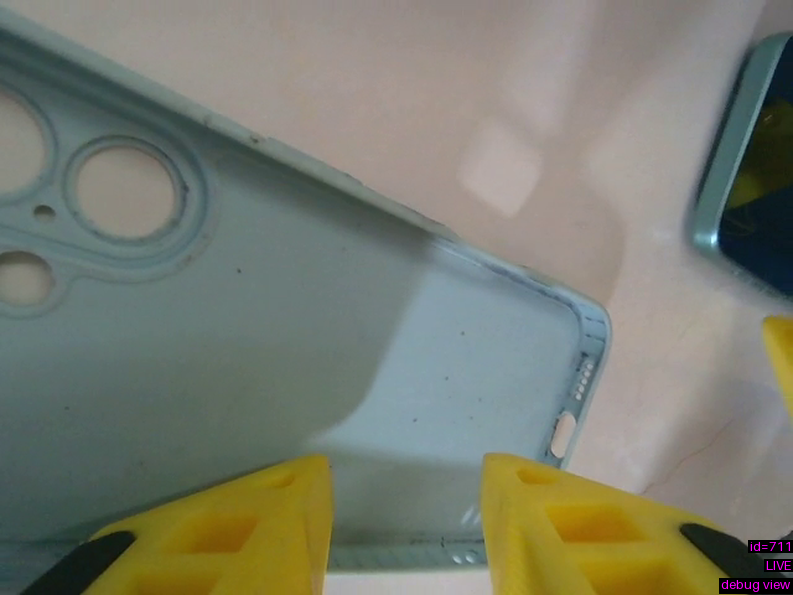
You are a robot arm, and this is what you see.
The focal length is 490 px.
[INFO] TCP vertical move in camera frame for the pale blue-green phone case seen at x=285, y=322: up
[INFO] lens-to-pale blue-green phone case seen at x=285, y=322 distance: 9 centimetres
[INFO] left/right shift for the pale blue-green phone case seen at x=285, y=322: left 2 centimetres
